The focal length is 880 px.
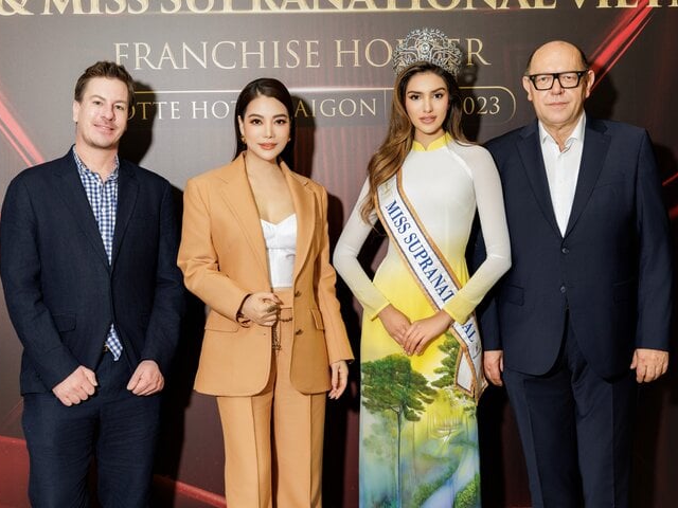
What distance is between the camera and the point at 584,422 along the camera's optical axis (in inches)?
101

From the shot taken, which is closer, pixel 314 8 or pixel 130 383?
pixel 130 383

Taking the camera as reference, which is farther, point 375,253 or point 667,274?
point 375,253

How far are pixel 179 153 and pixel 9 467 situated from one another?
1.29 metres

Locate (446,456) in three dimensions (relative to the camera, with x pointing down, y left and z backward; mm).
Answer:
(593, -314, -2585)

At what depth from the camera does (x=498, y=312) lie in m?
2.69

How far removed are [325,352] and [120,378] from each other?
0.61m

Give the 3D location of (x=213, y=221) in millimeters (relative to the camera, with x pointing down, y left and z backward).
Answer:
(-95, 370, -2599)

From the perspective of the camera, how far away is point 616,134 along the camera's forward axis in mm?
2567

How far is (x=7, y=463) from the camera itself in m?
3.17

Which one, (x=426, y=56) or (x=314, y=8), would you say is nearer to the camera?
(x=426, y=56)

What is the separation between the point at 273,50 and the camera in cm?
314

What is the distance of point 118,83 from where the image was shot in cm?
266

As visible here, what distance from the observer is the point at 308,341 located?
259 centimetres

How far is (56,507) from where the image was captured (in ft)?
8.17

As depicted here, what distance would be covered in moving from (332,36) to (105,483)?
5.54ft

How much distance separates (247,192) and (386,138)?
1.84 feet

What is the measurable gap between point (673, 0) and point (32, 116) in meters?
2.32

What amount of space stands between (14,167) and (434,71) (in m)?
1.53

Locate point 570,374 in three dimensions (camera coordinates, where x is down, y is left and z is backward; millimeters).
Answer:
(350, -674, -2576)

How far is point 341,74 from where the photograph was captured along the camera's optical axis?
10.3 feet
